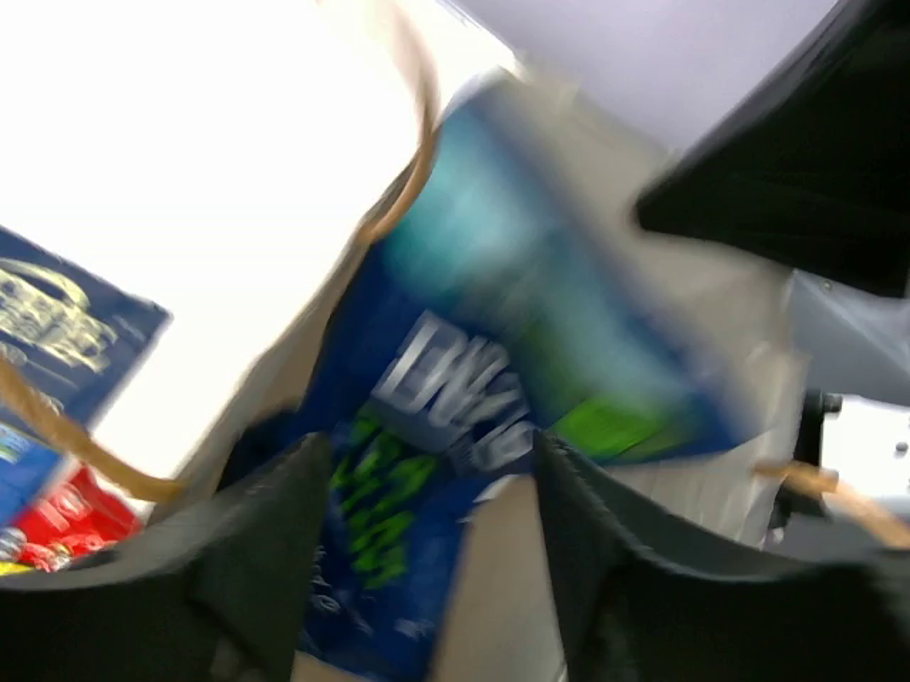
**Question:** Is the target, the red packet @ (x=77, y=519), left or right of where the fingers are?
**Answer:** For the red packet @ (x=77, y=519), it's left.

**Question:** Tell the distance of the fingers tips to the blue bag @ (x=74, y=333). A rough figure will do.
**Answer:** Approximately 312mm.

